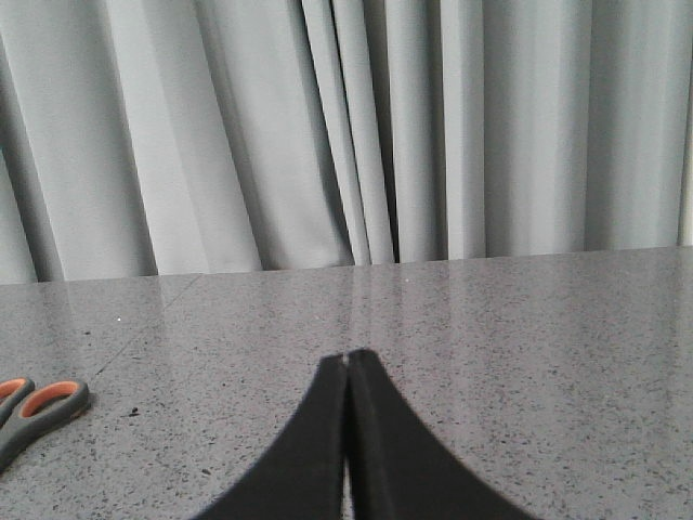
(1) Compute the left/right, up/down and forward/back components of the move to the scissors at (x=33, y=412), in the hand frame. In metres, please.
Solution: 0.210m left, 0.157m down, 0.201m forward
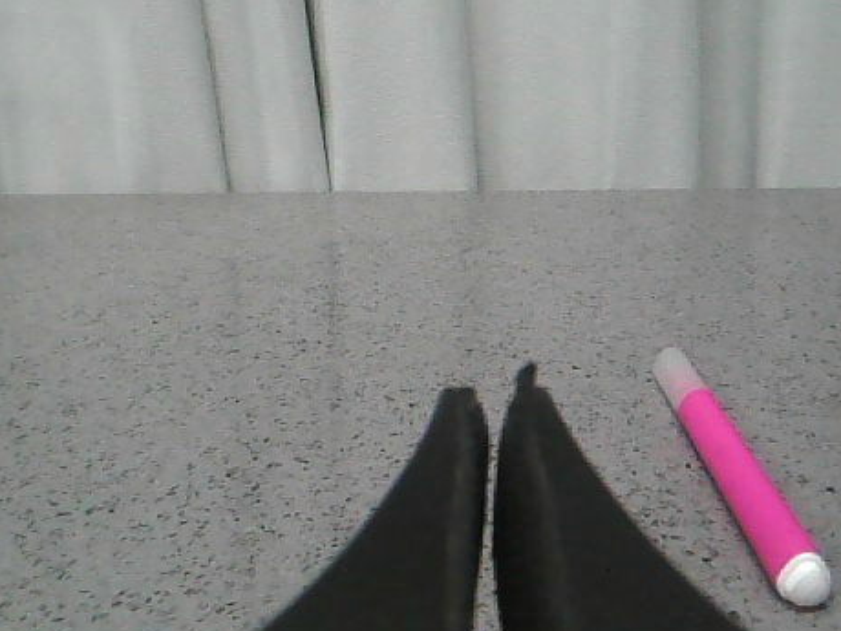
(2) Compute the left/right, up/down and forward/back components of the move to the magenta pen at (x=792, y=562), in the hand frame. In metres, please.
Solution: 0.083m right, 0.108m down, 0.098m forward
